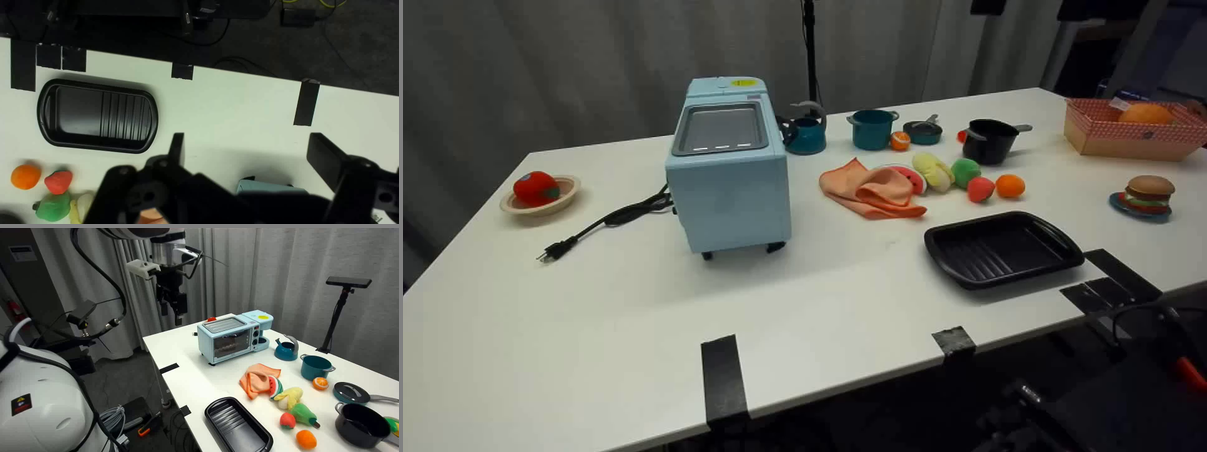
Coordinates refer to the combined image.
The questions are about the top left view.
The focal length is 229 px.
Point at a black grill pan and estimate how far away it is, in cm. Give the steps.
Pixel: (96, 116)
Endpoints: (37, 110), (158, 123)
Apparent span = sqrt((158 - 37)^2 + (123 - 110)^2) = 122 px
Actual span: about 25.8 cm
Depth = focal length * actual span / apparent span = 229 * 25.8 / 122 = 48.4 cm
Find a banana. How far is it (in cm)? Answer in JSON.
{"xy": [74, 212], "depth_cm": 54.4}
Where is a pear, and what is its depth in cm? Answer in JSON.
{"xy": [54, 207], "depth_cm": 52.5}
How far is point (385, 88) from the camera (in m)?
1.521
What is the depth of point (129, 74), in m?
0.523
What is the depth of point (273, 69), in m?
1.406
